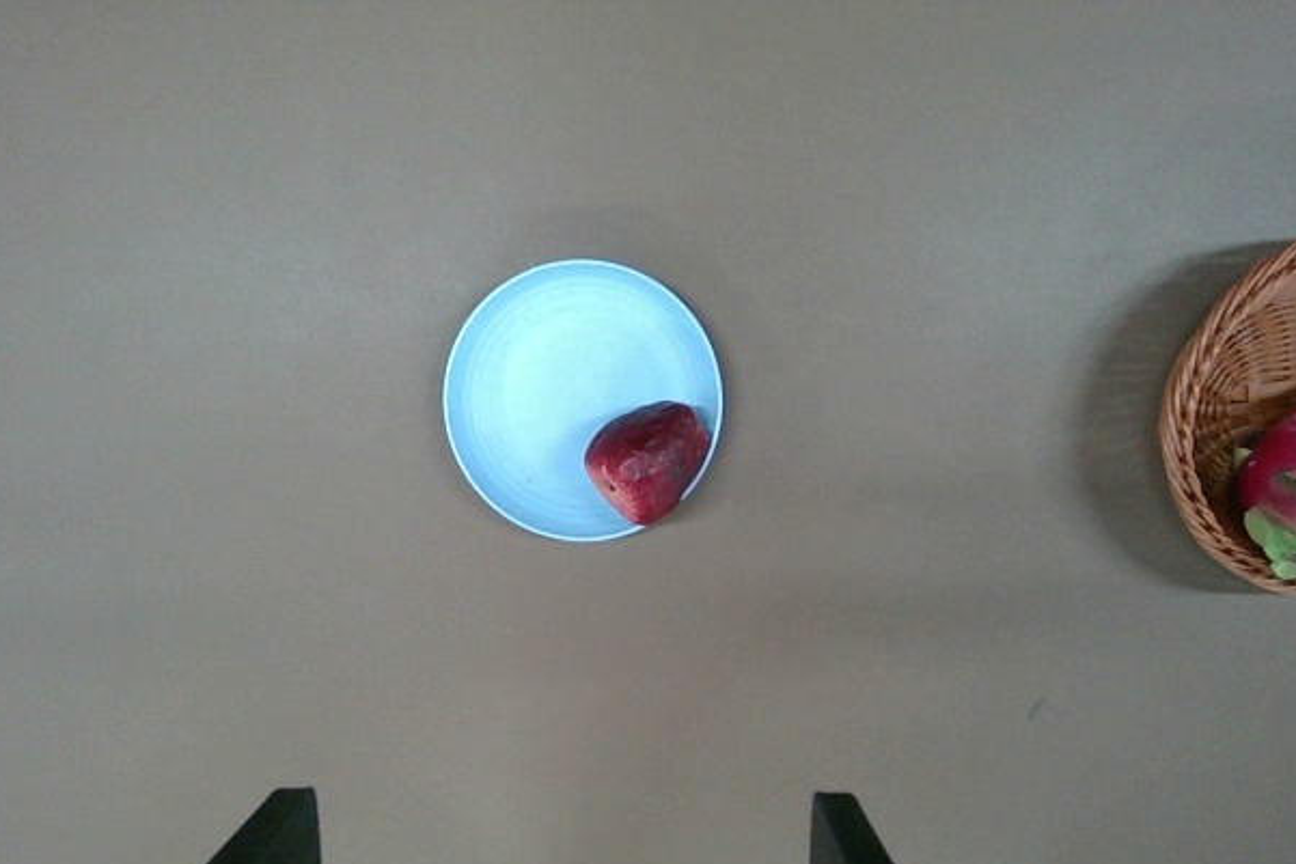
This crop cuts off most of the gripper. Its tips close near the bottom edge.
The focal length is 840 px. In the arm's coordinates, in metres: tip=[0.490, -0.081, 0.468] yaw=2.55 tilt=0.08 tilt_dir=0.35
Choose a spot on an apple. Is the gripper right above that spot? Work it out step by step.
Apple: at (648, 457)
Going straight down, the gripper lands at: (630, 523)
Error right in the picture ~ 0.012 m
Error up in the picture ~ 0.047 m
Picture right, in the arm's axes = (cos(yaw), sin(yaw)) = (cos(2.55), sin(2.55)) = (-0.830, 0.558)
Picture up, in the arm's axes = (-sin(yaw), cos(yaw)) = (-0.558, -0.830)
Move = error right * picture right + error up * picture up = 0.012 * (-0.830, 0.558) + 0.047 * (-0.558, -0.830) = (-0.036, -0.032) m
Target = tip + move = (0.490, -0.081) + (-0.036, -0.032) = (0.454, -0.113) m
Length of the move = sqrt((-0.036)**2 + (-0.032)**2) = 0.048 m
Lined up (within 0.02 m)? 0.048 >= 0.02, so no
